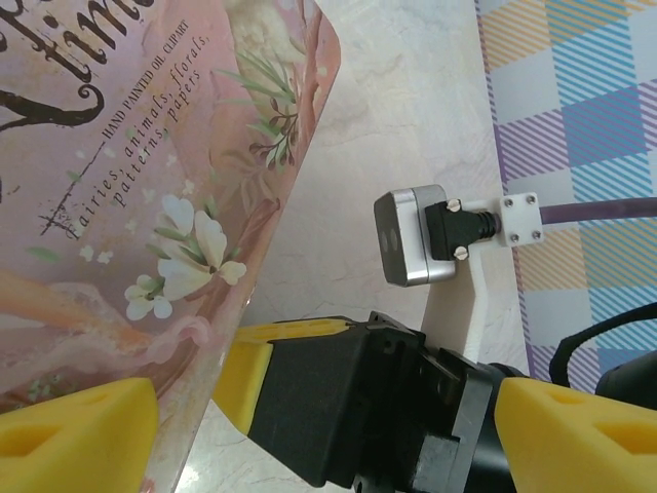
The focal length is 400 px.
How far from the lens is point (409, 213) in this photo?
0.538 feet

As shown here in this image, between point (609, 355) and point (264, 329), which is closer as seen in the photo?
point (264, 329)

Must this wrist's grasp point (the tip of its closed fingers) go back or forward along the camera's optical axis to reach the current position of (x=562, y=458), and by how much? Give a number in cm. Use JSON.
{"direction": "back", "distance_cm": 2.3}

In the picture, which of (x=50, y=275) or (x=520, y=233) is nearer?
(x=50, y=275)

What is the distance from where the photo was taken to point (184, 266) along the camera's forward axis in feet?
0.369

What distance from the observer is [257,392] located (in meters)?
0.147

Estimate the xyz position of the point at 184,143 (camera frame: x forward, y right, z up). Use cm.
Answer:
(11.6, -4.0, 3.0)

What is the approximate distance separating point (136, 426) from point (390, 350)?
9.5 cm

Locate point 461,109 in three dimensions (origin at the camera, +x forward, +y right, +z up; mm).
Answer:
(494, 171, 170)

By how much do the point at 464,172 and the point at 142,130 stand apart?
0.437 metres

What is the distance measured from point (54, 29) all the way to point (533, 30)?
0.683 meters

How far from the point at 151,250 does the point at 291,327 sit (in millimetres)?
85

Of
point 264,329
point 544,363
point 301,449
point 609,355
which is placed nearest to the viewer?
point 301,449

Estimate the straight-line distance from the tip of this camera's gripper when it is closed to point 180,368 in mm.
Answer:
43

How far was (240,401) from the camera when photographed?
0.482 ft

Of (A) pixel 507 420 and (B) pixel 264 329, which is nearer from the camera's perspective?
(A) pixel 507 420

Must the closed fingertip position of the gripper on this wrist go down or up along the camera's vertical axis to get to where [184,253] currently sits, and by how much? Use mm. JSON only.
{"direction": "up", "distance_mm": 34}

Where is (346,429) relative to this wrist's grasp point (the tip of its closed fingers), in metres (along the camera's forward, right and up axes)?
(0.057, 0.008, -0.033)

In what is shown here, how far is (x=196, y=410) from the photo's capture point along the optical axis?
0.113 metres

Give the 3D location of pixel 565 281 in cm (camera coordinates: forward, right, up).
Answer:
(60.1, 36.5, -5.1)

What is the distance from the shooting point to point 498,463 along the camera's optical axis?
0.491ft

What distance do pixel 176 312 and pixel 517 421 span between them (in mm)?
87

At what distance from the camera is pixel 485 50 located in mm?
642

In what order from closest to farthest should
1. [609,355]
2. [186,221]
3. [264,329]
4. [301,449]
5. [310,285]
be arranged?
[186,221] → [301,449] → [264,329] → [310,285] → [609,355]

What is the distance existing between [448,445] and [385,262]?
0.266 feet

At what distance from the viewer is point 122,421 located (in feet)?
0.260

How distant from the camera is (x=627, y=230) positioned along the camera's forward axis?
546 mm
